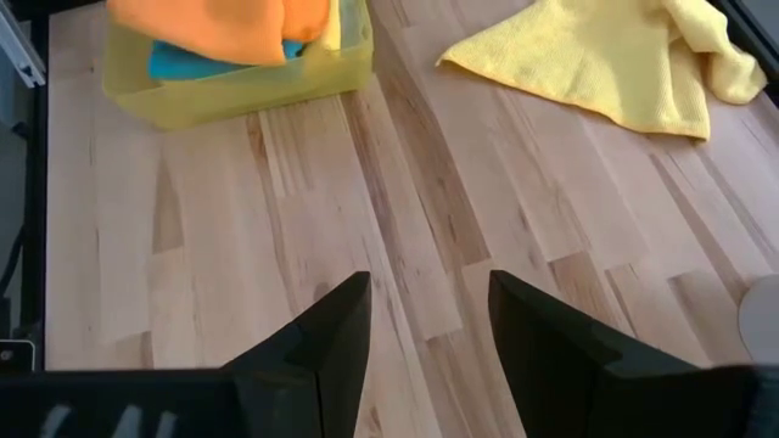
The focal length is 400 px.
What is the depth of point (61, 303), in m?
0.358
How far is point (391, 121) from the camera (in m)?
0.406
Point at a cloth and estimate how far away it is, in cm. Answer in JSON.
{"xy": [231, 31], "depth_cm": 34.3}
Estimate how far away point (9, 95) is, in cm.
44.1
